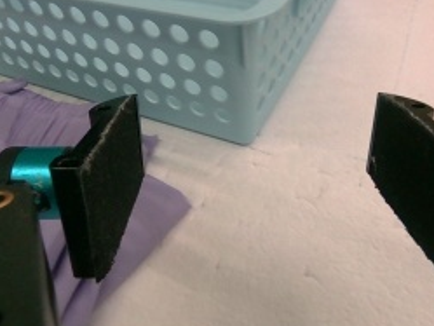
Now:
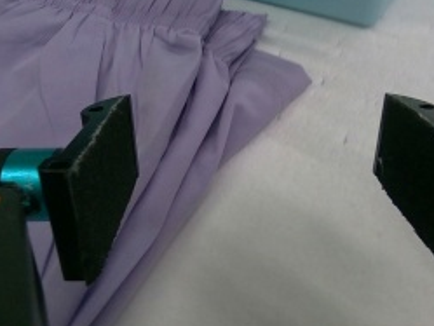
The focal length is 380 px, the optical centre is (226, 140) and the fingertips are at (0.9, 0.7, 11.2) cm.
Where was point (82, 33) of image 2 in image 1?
out of view
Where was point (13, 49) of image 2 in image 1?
out of view
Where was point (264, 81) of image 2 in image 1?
[142, 214]
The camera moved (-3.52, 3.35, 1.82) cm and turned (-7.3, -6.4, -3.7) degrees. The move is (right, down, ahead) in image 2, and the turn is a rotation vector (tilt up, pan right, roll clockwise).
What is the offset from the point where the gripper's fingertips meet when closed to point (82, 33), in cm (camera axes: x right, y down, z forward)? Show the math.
In image 1: out of view, so can't triangulate
Estimated depth ≈ 18.1 cm
Right of the camera = (x - centre x) · depth / focal length = (82 - 226) · 18.1 / 380 = -6.9 cm
Down from the camera = (y - centre y) · depth / focal length = (33 - 140) · 18.1 / 380 = -5.1 cm
Offset = (right, down, depth) - fingertips = (-6.9, -5.1, 18.1) - (0.9, 0.7, 11.2) = (-7.8, -5.8, 6.9) cm
If I closed now, would that point be between the fingertips? no
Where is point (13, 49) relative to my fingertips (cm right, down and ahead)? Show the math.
In image 1: out of view, so can't triangulate
Estimated depth ≈ 18.4 cm
Right of the camera = (x - centre x) · depth / focal length = (13 - 226) · 18.4 / 380 = -10.3 cm
Down from the camera = (y - centre y) · depth / focal length = (49 - 140) · 18.4 / 380 = -4.4 cm
Offset = (right, down, depth) - fingertips = (-10.3, -4.4, 18.4) - (0.9, 0.7, 11.2) = (-11.2, -5.1, 7.2) cm
If I closed now, would that point be between the fingertips? no
